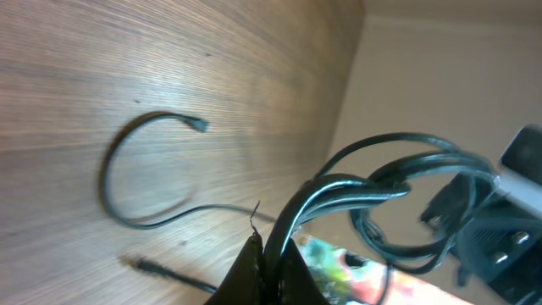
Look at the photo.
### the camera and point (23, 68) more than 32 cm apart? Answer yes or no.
no

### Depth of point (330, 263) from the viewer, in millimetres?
2498 mm

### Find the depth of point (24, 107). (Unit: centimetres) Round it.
19 cm

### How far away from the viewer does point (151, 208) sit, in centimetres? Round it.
32 cm

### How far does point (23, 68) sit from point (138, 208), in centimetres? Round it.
17 cm

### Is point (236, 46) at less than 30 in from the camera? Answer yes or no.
yes

